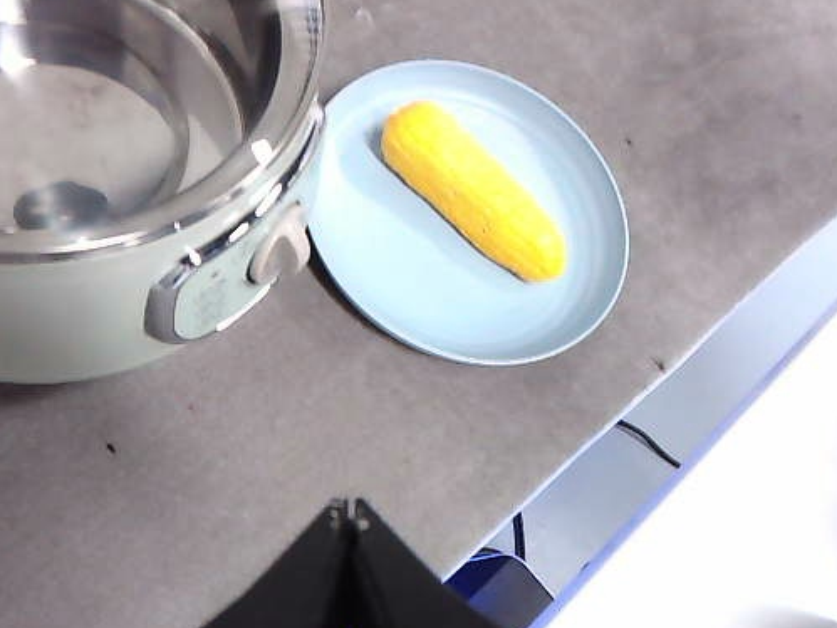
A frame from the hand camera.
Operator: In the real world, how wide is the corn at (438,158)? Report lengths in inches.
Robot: 1.7 in
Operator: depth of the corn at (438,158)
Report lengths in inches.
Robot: 17.2 in
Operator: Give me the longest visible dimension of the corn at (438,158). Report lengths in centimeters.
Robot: 13.5 cm
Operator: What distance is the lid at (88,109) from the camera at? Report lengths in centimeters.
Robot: 40.5 cm
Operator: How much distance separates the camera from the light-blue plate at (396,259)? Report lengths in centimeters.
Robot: 43.9 cm
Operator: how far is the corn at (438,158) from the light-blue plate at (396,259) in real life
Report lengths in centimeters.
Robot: 6.2 cm
